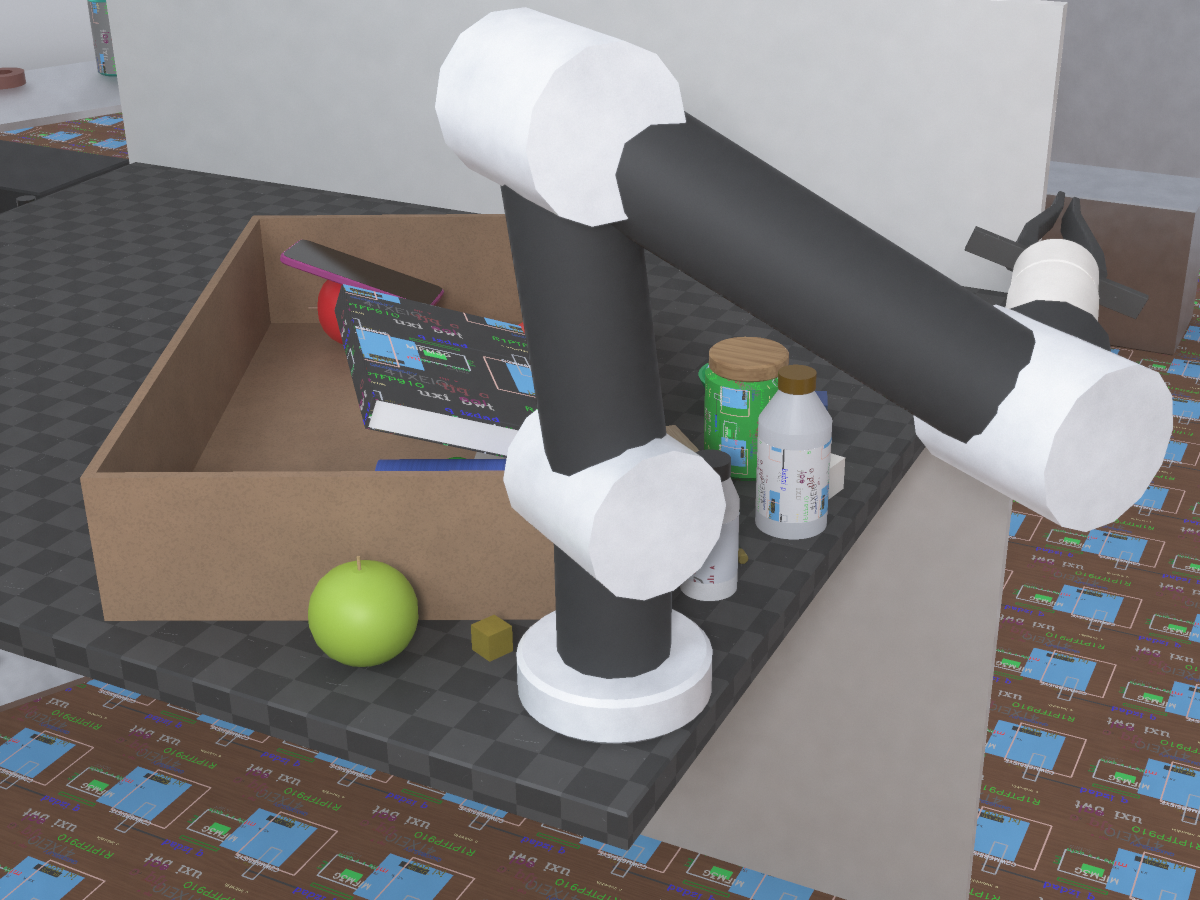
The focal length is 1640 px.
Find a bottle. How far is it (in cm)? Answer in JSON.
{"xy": [793, 458], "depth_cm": 129.1}
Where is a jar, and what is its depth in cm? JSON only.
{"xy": [740, 397], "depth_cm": 137.5}
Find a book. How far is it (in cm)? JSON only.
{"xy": [435, 371], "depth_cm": 129.6}
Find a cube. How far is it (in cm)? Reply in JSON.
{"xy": [491, 638], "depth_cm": 116.3}
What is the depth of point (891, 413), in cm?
153.6
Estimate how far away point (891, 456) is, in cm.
145.5
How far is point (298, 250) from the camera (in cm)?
164.0
